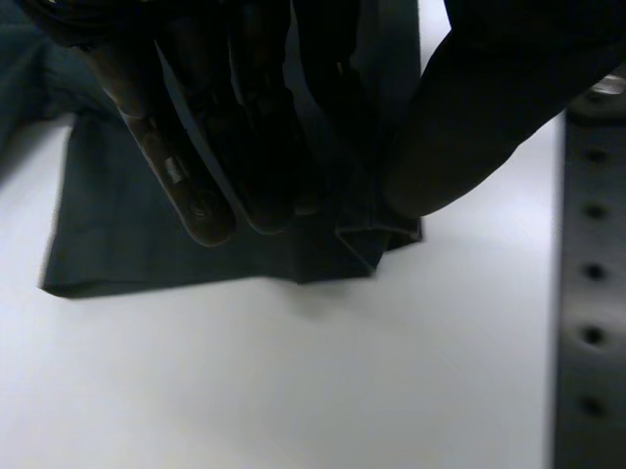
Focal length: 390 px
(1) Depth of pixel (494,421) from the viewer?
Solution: I'd estimate 18.0 cm.
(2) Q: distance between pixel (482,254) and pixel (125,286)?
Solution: It's about 21.5 cm.
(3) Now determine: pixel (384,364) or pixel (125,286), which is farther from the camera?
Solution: Pixel (125,286) is farther.
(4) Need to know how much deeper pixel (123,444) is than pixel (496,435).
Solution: About 3.3 cm further away.
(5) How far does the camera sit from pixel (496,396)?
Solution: 18.3 cm.
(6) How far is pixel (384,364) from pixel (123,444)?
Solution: About 15.1 cm.
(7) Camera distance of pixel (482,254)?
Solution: It's 20.7 cm away.
